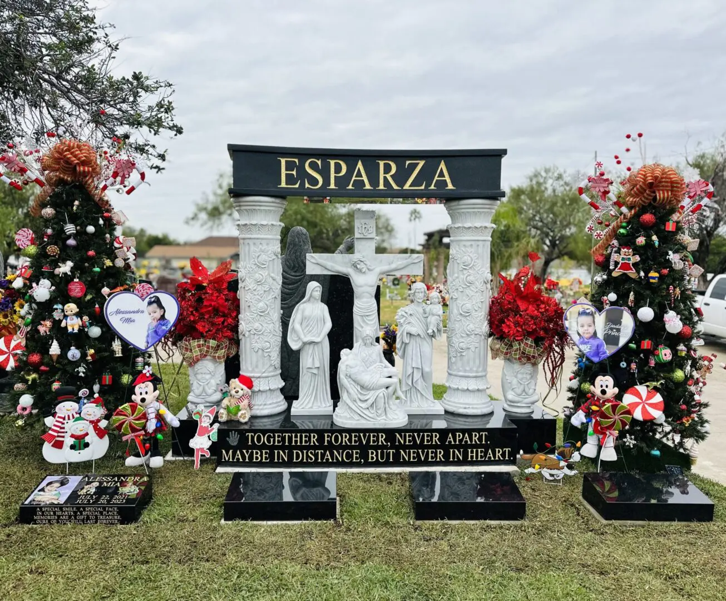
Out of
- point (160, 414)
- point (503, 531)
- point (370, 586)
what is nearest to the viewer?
point (370, 586)

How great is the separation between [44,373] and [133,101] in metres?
5.41

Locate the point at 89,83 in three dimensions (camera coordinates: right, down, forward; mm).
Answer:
(-4453, -3532, 8906)

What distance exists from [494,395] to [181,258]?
68.4 metres

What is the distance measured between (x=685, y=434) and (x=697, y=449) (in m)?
1.22

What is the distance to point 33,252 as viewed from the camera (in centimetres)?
605

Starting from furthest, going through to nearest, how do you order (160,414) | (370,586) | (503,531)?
(160,414), (503,531), (370,586)

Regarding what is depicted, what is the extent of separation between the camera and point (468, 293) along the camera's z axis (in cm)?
627

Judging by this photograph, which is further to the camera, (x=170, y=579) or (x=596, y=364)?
(x=596, y=364)

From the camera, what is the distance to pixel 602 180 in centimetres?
592

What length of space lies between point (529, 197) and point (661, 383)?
31.4 m

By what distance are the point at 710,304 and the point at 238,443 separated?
1356 cm

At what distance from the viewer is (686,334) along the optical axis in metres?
5.64

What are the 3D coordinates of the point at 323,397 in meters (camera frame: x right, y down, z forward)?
(-0.46, 1.13, 6.35)

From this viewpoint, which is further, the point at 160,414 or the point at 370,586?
the point at 160,414

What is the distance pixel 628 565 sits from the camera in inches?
164

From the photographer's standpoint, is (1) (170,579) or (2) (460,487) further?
(2) (460,487)

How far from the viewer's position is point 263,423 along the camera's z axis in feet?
19.6

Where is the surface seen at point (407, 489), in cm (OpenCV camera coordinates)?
(44, 186, 537)

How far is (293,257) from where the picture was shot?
24.9 ft

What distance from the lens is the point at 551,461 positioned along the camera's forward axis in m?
5.83

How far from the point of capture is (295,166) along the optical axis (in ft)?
19.6

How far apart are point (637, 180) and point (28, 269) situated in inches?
259
